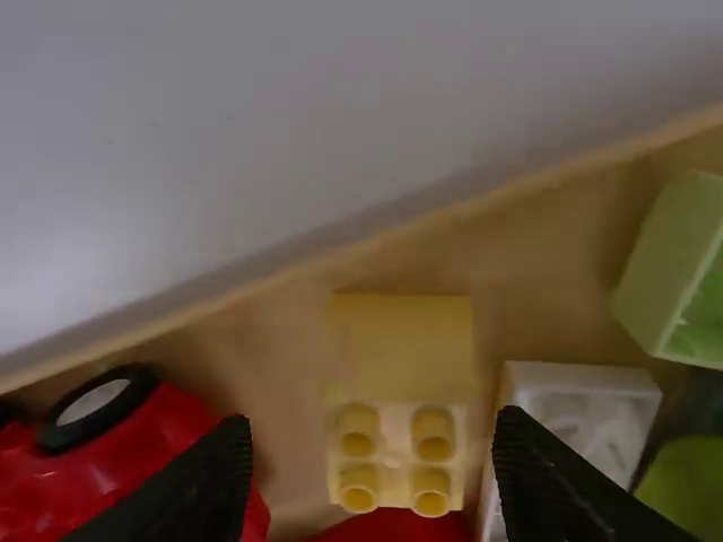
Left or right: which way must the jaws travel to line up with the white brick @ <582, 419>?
My answer: right.
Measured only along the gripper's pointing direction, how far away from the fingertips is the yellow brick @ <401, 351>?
Approximately 12 mm.
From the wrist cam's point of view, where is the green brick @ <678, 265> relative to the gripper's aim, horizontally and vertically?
The offset is 57 mm right and 38 mm up.
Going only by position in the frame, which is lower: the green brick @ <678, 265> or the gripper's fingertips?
The gripper's fingertips are lower in the frame.
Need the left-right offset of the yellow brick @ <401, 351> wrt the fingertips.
I'd say 6 mm right.
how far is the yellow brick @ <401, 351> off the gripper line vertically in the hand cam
A correction of 13 mm up.
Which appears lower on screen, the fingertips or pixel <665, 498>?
Pixel <665, 498> is lower in the picture.
